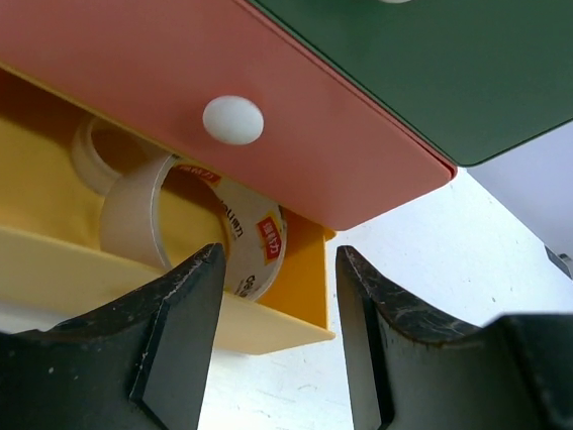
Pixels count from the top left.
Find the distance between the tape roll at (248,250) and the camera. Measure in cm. 23.4 centimeters
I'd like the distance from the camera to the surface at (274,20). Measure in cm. 11.4 centimeters
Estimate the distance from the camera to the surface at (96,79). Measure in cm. 13.5 centimeters
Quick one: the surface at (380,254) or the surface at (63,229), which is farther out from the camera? The surface at (380,254)
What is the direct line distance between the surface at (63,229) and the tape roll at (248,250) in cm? 9.7 centimeters
